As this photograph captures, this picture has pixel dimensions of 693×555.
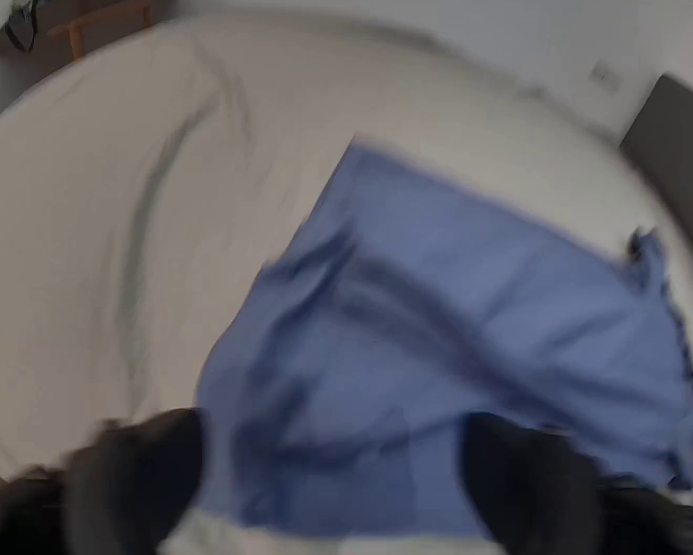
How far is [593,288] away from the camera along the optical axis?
0.281 metres

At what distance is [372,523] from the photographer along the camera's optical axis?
5.42 inches

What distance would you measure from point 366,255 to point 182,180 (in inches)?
7.35

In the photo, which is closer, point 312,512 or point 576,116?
point 312,512

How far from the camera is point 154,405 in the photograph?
0.489ft

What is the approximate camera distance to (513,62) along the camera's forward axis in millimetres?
921

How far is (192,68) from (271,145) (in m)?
0.324

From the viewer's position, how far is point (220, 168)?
26.3cm

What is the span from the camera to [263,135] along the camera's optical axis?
0.306 metres

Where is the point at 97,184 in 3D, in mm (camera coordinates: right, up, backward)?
(-253, 94, -224)

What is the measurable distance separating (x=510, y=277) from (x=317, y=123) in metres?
0.284

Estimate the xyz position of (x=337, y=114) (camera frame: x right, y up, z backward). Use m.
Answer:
(-0.010, 0.223, -0.368)

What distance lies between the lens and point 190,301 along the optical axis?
0.618 ft

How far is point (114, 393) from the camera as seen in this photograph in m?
0.144

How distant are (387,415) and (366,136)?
1.032ft

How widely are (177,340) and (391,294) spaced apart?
0.511 feet

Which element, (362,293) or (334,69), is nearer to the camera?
(362,293)

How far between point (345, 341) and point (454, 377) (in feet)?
0.271

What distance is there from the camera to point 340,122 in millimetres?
354

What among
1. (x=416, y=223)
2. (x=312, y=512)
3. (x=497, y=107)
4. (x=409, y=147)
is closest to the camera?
(x=312, y=512)

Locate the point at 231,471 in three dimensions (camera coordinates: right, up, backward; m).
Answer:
(-0.064, -0.110, -0.137)

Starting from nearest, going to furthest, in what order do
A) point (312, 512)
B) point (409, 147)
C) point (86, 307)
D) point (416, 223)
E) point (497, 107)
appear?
point (312, 512) < point (86, 307) < point (416, 223) < point (409, 147) < point (497, 107)

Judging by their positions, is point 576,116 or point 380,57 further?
point 576,116
